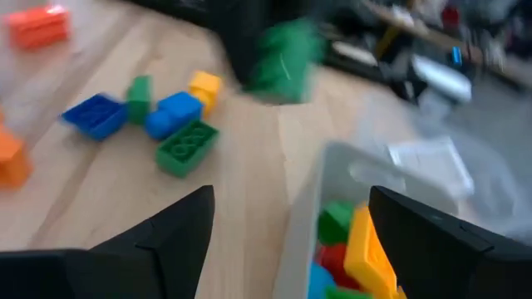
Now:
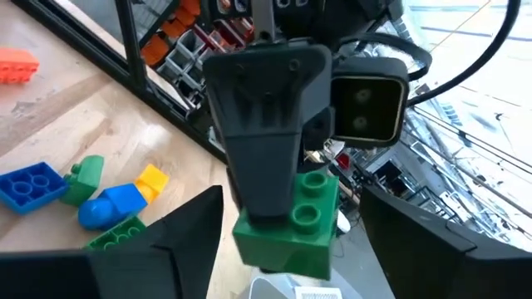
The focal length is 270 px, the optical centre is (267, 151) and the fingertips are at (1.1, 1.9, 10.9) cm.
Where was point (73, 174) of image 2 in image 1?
[129, 95]
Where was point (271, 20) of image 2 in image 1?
out of view
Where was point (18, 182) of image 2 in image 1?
[84, 113]
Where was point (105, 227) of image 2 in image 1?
[171, 132]
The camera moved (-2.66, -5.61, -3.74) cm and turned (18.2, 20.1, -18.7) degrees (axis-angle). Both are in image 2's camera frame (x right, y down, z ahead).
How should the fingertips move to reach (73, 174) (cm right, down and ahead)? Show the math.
In image 1: (129, 95)
Lens distortion: small
Without the rotation = (129, 95) rotated by (-18.2, -20.1, 18.7) degrees = (9, 109)
Shift in y = 109 − 174 = -65 px
Pixels from centre = 109 − 151 = -42 px
Depth = (focal length × move down − pixels from centre × move ahead) ÷ shift = (270 × (-5.61) − (-42) × (-3.74)) ÷ (-65) = (-1514.7 − 157.08) ÷ (-65) = -1671.78 ÷ (-65) = 25.7 cm
Right of the camera ≈ -18.7 cm
Down from the camera ≈ 2.2 cm
From the fingertips = (right, down, depth) − fingertips = (-18.7, 2.2, 25.7) − (1.1, 1.9, 10.9) = (-19.8, 0.3, 14.8) cm
Is that point where the fingertips would close? no
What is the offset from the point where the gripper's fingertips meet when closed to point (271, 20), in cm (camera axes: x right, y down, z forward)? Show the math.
In image 1: out of view, so can't triangulate
Estimated depth ≈ 11.4 cm
Right of the camera = (x − centre x) × depth ÷ focal length = (271 − 267) × 11.4 ÷ 270 = 0.2 cm
Down from the camera = (y − centre y) × depth ÷ focal length = (20 − 151) × 11.4 ÷ 270 = -5.5 cm
From the fingertips = (right, down, depth) − fingertips = (0.2, -5.5, 11.4) − (1.1, 1.9, 10.9) = (-0.9, -7.4, 0.5) cm
Is that point where the fingertips would close? no
